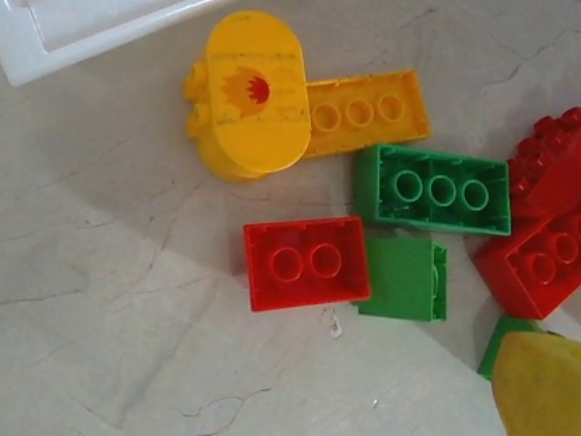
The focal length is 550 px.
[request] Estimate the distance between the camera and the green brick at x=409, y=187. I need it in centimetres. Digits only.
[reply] 23.0
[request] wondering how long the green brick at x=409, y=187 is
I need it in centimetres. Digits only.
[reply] 6.6
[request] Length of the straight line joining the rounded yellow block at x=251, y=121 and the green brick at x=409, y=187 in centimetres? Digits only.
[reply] 7.7
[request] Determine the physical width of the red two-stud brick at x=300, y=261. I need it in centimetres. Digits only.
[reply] 3.1
